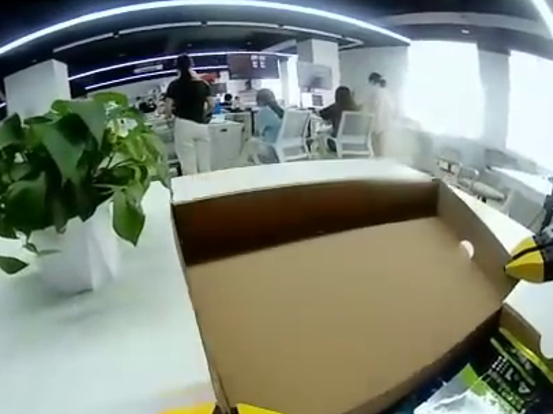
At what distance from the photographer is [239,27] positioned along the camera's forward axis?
4.793 meters

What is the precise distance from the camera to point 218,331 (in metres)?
0.172

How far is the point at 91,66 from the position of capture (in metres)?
4.731

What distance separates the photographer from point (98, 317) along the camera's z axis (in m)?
0.309

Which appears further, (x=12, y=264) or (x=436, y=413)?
(x=12, y=264)

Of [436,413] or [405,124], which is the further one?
[405,124]

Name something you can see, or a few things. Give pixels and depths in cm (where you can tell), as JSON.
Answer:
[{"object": "potted green plant", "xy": [59, 184]}, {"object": "table", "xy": [10, 392], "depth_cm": 16.7}]

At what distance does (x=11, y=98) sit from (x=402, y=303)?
5.978 meters

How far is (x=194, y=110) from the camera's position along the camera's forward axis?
251.9 cm

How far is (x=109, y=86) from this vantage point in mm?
5189

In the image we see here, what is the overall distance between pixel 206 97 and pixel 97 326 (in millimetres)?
2605

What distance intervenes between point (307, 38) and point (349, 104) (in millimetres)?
3509

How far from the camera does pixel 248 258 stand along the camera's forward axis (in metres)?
0.225

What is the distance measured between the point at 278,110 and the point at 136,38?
12.703ft

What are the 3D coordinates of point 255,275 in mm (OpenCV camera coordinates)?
(-16, 52, 211)

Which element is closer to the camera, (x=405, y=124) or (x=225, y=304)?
(x=225, y=304)

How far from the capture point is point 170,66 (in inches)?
221.03

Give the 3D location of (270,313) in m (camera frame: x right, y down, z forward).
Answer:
(-0.003, 0.073, 0.187)
